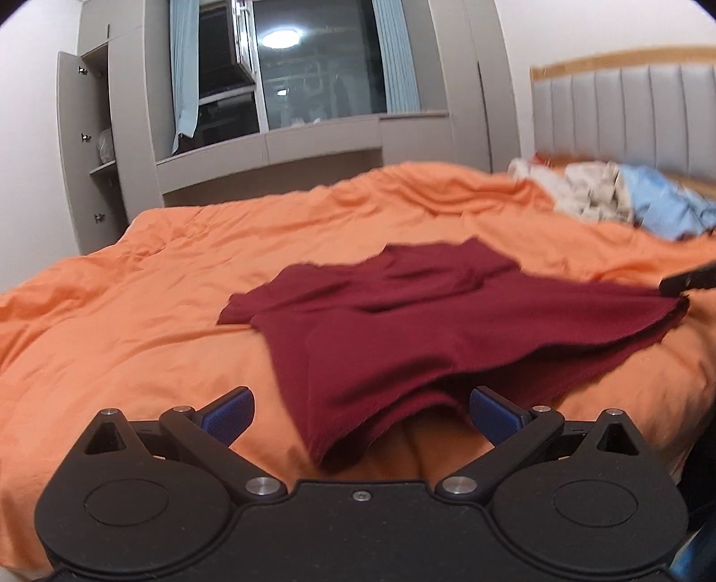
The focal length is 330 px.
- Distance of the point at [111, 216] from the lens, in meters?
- Roughly 1.782 meters.
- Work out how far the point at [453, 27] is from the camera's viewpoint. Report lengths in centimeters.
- I'd estimate 158.5 centimeters.
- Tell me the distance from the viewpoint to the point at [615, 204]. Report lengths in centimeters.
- 69.4 centimeters from the camera.
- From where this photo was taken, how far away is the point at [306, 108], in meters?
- Maybe 2.406 meters.
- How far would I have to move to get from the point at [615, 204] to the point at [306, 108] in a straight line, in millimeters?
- The distance is about 2487 millimeters.
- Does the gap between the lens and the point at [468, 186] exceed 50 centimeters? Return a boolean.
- True
